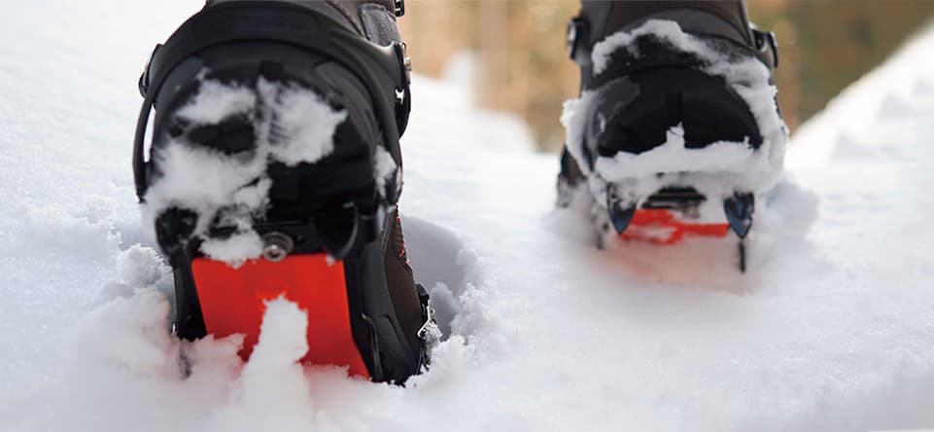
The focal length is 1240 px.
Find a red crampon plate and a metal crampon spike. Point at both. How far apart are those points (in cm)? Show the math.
Red crampon plate: at (287, 281), depth ≈ 45.0 cm
Metal crampon spike: at (740, 219), depth ≈ 56.3 cm
Gap in the image plane ≈ 19.1 cm
Depth gap = 56.3 - 45.0 = 11.3 cm
Distance = sqrt(gap in the image plane^2 + depth gap^2) = sqrt(19.1^2 + 11.3^2) = 22.2 cm
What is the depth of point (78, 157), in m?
0.556
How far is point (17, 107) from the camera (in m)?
0.566
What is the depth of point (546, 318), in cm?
53.2
